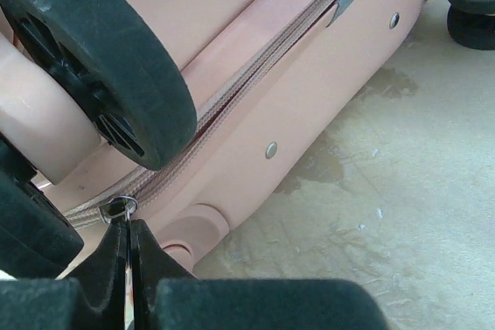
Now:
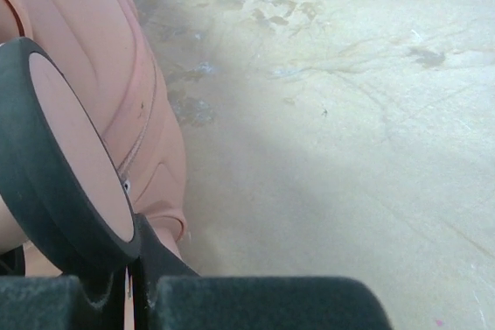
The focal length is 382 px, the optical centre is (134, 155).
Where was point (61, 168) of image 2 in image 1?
moved
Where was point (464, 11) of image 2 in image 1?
out of view
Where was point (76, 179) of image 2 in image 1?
moved
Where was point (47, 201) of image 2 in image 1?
moved
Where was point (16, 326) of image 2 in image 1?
on the gripper
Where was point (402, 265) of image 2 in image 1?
out of view
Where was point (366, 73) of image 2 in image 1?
out of view
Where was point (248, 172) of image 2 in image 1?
[474, 153]
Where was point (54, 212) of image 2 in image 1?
moved
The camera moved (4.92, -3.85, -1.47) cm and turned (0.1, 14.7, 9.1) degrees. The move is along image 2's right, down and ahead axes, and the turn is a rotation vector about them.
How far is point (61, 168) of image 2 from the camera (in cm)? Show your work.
Match in image 1: it moved, so can't triangulate
Depth by eye ≈ 7.7 cm
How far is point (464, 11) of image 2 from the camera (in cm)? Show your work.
Match in image 1: out of view, so can't triangulate
Depth by eye ≈ 28.0 cm
